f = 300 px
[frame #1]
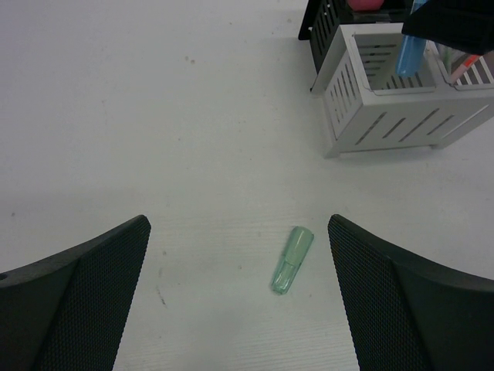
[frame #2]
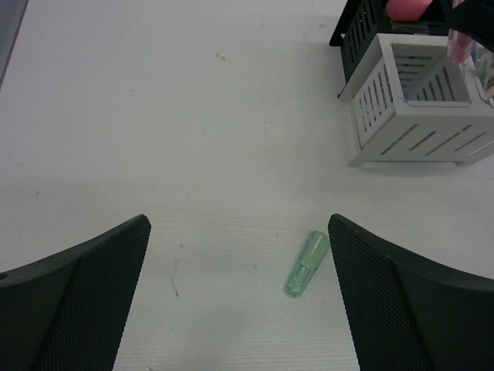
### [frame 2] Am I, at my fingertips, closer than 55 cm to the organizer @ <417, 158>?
Yes

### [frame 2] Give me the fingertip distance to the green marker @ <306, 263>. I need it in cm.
23.4 cm

